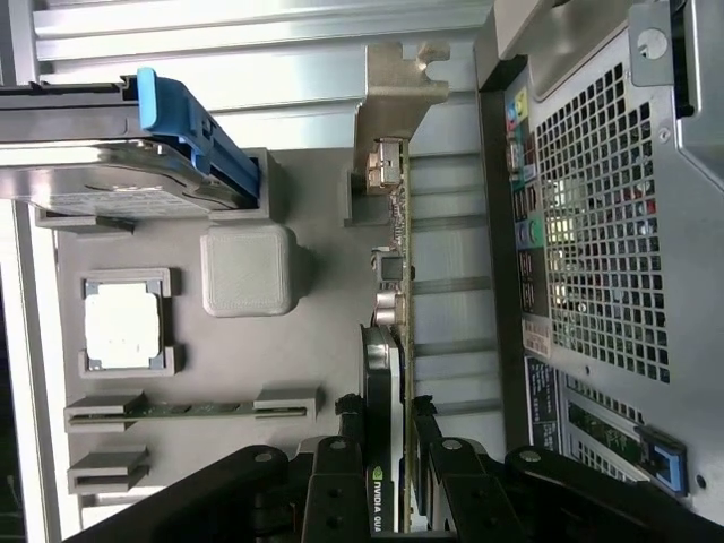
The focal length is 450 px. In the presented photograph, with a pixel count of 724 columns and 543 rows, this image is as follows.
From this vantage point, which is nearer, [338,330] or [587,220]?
[587,220]

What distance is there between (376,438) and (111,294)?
198mm

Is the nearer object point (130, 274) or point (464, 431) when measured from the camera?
point (130, 274)

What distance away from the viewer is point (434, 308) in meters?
0.285

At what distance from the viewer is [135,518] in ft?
0.256

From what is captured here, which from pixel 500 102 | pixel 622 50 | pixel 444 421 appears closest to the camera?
pixel 622 50

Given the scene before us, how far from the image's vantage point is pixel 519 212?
25.8 centimetres

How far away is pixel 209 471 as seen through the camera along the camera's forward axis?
0.094 m

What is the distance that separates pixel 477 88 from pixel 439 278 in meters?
0.118

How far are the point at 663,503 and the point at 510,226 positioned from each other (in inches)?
7.88

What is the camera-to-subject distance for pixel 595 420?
0.220 m

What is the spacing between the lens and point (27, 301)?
0.282m

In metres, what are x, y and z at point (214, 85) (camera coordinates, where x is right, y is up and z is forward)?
(-0.093, 0.122, 0.282)

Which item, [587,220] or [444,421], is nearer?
[587,220]

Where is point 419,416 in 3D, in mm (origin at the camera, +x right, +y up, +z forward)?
(19, -45, 143)

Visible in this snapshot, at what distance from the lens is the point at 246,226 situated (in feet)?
0.457

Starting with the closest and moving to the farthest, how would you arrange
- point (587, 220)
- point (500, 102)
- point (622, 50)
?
point (622, 50) → point (587, 220) → point (500, 102)

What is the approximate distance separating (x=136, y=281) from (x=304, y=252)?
4.00 inches

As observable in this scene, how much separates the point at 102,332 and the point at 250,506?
21.2 centimetres

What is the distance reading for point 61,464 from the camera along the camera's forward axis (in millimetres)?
286

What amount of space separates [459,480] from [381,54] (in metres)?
0.110

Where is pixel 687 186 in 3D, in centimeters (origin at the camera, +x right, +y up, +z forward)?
(9.5, 2.6, 12.8)

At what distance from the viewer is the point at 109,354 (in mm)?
262
